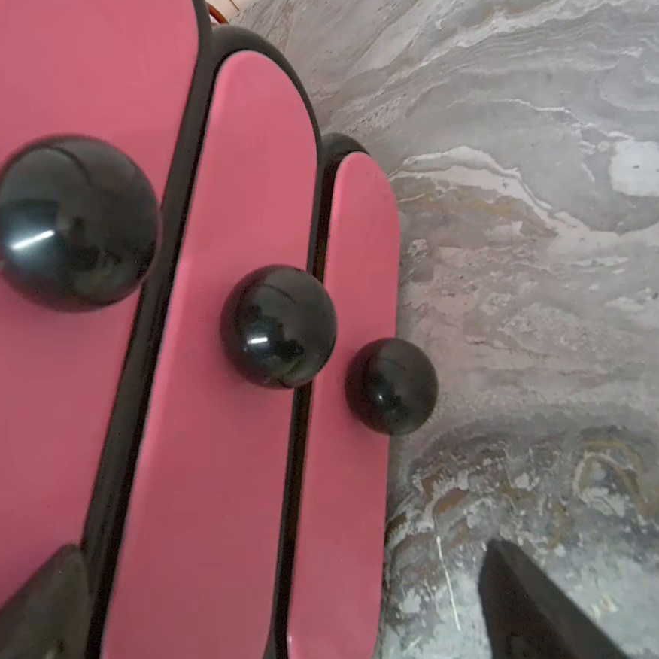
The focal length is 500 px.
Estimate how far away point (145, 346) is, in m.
0.111
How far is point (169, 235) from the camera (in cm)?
11.9
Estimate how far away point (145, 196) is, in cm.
9.6
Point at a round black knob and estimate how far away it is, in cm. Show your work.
Pixel: (71, 223)
Opposite edges: (62, 309), (81, 138)
Span in pixels = sqrt((81 - 62)^2 + (309 - 138)^2) = 172 px
Real span ≈ 2.9 cm
Depth = focal length * real span / span in pixels = 500 * 2.9 / 172 = 8.4 cm
